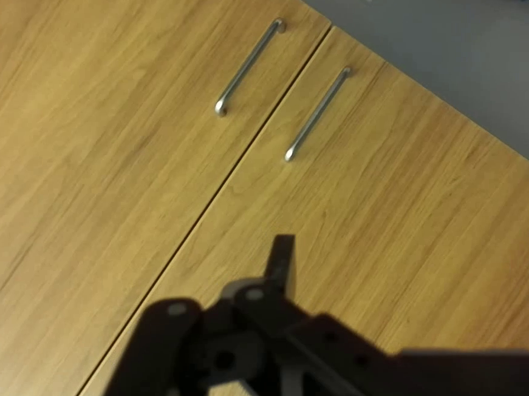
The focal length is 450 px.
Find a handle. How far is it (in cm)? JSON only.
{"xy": [277, 25], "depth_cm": 42.8}
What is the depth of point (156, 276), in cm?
42.0
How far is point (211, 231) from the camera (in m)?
0.423
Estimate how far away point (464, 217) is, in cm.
43.9
